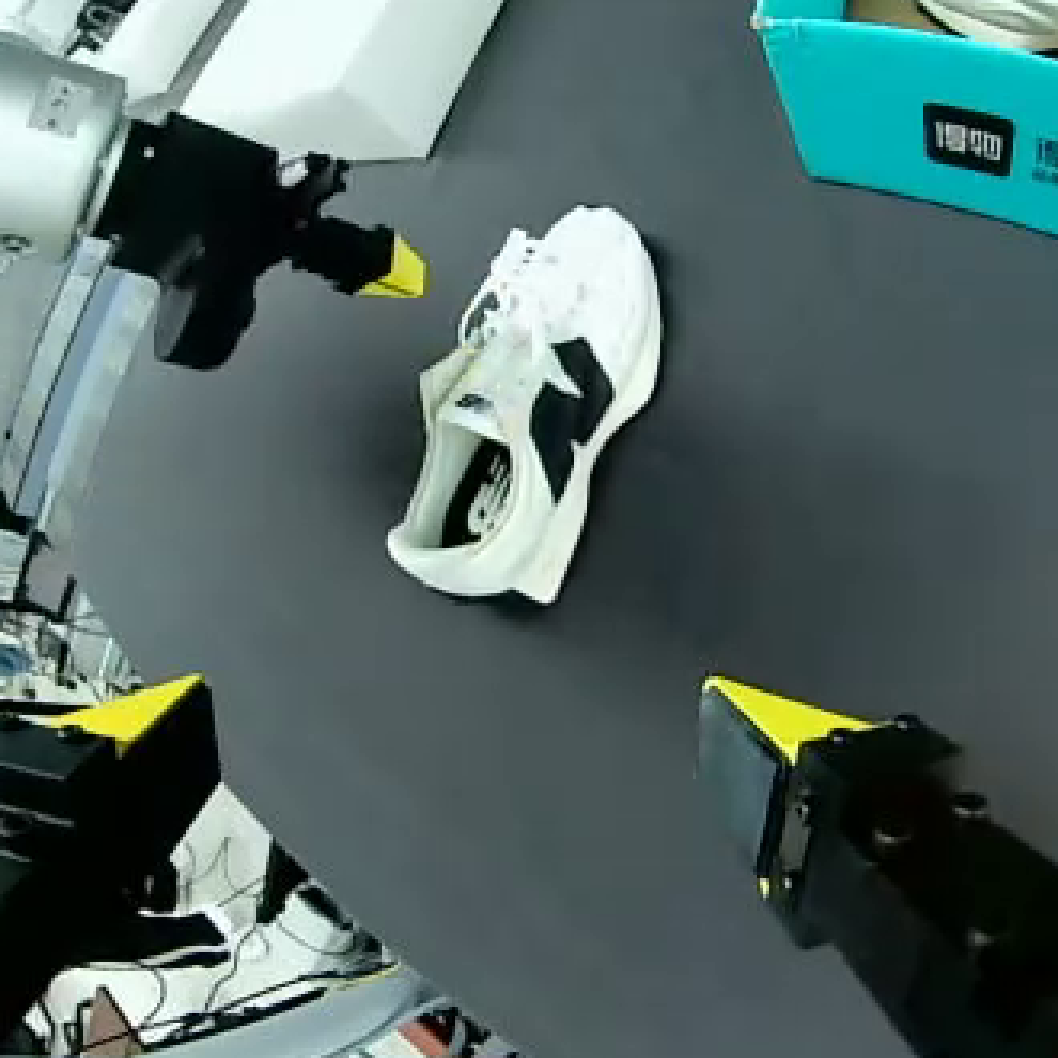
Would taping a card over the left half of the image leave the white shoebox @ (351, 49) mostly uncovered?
no
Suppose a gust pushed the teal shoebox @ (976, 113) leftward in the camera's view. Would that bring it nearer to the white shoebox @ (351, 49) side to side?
yes
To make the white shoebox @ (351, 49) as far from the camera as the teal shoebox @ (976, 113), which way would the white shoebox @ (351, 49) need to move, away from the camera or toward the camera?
toward the camera
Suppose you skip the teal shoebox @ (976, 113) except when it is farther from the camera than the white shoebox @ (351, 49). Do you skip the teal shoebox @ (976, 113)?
yes
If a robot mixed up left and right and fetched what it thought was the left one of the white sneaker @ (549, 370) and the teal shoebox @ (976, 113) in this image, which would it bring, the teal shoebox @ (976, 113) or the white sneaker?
the teal shoebox
